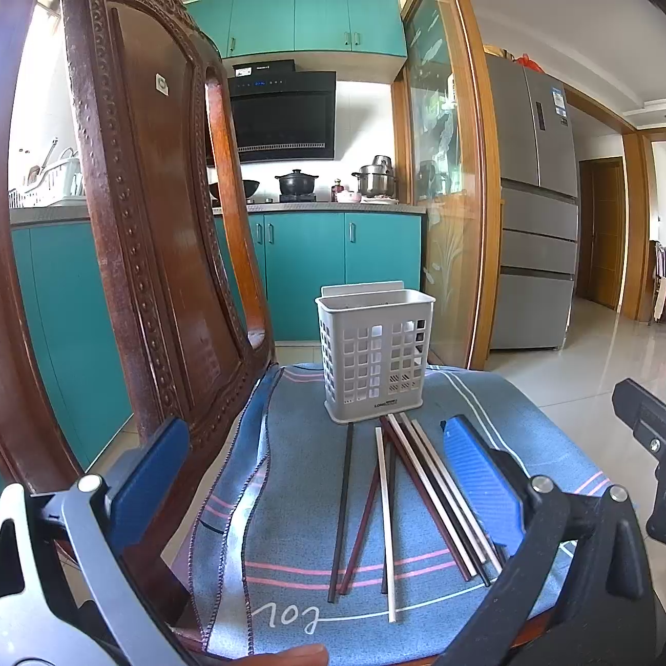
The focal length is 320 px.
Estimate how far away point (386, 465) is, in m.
0.311
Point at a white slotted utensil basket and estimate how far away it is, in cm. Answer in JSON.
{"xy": [375, 327], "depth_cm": 34.8}
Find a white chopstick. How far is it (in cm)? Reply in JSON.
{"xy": [380, 449], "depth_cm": 33.1}
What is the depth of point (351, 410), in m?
0.382
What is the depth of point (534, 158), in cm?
123.3
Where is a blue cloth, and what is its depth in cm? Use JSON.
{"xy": [261, 551], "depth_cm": 20.5}
